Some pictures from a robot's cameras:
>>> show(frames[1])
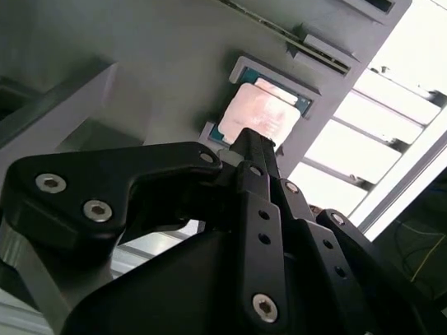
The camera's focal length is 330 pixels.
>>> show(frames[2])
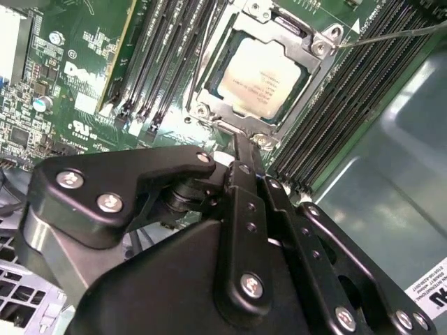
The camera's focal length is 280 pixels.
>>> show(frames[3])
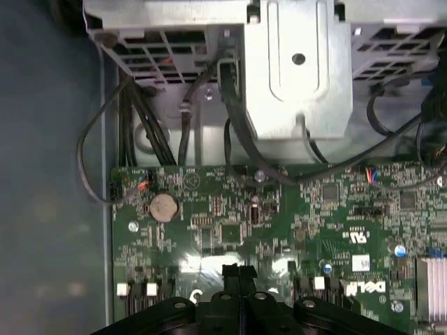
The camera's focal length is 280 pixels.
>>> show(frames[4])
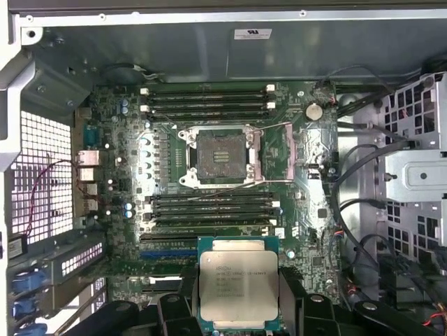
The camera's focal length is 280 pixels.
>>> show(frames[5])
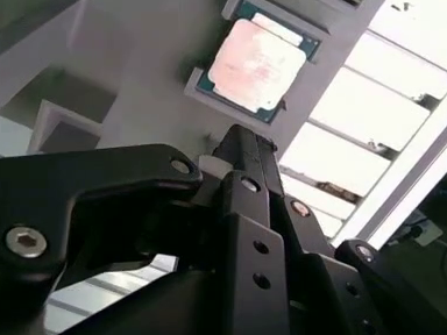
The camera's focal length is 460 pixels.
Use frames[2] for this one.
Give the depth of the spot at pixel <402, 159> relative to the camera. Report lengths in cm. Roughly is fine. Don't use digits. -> seventeen centimetres
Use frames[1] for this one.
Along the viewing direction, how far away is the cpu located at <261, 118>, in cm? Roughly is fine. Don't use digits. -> twenty-one centimetres
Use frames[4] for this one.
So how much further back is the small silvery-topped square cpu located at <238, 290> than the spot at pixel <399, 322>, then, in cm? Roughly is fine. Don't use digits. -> five centimetres
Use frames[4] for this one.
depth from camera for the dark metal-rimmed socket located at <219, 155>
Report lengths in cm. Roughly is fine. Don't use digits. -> thirty-three centimetres
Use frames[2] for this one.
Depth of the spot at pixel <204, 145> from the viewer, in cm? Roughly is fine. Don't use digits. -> twenty-one centimetres
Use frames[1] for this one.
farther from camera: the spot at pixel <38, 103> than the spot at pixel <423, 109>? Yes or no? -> no
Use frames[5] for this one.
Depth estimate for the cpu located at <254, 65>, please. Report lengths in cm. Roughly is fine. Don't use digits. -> twenty-five centimetres
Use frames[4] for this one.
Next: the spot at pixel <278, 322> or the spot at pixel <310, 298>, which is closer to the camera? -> the spot at pixel <310, 298>
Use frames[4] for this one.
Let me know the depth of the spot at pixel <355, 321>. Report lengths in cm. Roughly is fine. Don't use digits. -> ten centimetres
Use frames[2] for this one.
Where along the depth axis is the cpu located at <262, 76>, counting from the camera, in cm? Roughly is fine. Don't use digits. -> eighteen centimetres
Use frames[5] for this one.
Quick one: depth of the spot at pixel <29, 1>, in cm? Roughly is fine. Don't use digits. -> twenty-five centimetres
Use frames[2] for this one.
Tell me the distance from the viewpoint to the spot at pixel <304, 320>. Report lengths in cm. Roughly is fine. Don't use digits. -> seven centimetres
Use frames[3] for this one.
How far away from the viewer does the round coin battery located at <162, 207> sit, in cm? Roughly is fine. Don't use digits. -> twenty centimetres
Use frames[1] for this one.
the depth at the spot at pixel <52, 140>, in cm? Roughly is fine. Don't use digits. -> sixteen centimetres
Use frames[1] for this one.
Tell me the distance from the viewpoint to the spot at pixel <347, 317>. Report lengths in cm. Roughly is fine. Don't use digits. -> seven centimetres
